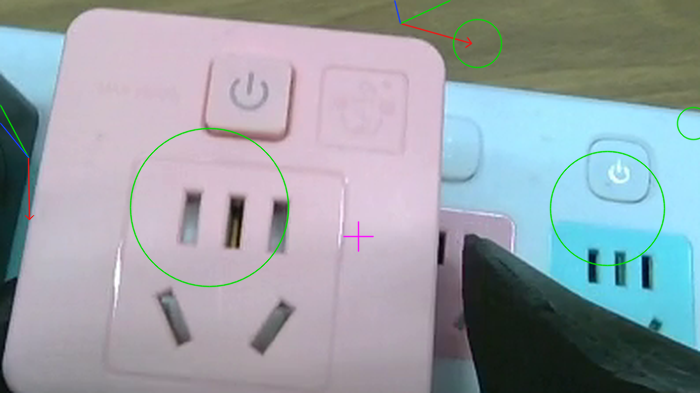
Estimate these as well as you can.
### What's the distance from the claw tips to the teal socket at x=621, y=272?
about 8.0 centimetres

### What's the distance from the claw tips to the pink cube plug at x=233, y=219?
about 4.9 centimetres

